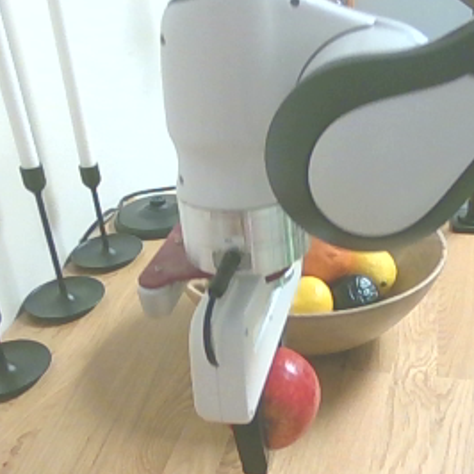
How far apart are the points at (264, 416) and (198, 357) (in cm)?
11.1
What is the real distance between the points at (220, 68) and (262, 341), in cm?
17.9
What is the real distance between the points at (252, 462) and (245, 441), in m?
0.026
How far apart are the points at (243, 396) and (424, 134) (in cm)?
20.0
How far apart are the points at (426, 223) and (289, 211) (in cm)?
6.9
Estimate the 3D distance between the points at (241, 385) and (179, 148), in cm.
15.1
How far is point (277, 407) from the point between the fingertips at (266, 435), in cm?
3.0
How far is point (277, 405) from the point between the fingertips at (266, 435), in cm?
3.0
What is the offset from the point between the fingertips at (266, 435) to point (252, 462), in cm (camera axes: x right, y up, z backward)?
-1.1, -1.3, 3.3
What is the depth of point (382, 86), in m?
0.316
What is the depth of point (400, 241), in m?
0.348
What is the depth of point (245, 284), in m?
0.452
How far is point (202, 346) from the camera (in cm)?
42.6
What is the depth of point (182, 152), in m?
0.438
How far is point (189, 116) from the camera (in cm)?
41.5
